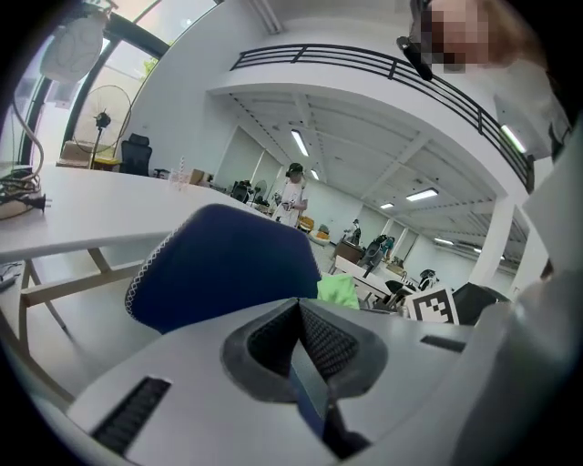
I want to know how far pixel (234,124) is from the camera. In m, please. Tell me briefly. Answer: The estimated depth of pixel (234,124) from the camera is 2.81 m.
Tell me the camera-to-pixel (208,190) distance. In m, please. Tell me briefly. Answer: From the viewpoint of this photo, pixel (208,190) is 0.79 m away.
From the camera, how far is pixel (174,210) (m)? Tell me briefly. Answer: Pixel (174,210) sits 0.31 m from the camera.
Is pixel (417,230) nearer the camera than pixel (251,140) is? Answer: no
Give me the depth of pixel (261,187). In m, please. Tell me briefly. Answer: Relative to the camera, pixel (261,187) sits at a depth of 4.61 m.
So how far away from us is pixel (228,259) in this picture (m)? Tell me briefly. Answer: The camera sees pixel (228,259) at a depth of 0.24 m.
